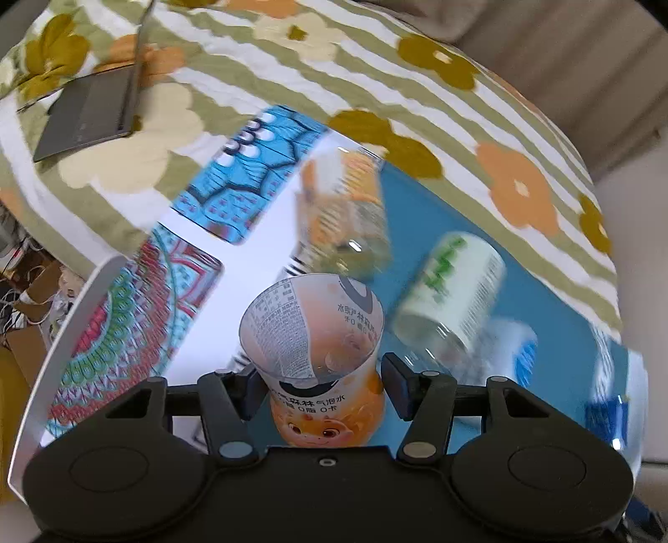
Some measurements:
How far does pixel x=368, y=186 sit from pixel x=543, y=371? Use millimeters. 271
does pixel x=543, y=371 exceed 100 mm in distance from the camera Yes
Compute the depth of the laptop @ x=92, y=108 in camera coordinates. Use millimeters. 399
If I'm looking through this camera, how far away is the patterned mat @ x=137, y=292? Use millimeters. 190
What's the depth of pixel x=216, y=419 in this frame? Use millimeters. 74
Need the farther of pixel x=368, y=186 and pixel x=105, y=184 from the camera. pixel x=105, y=184
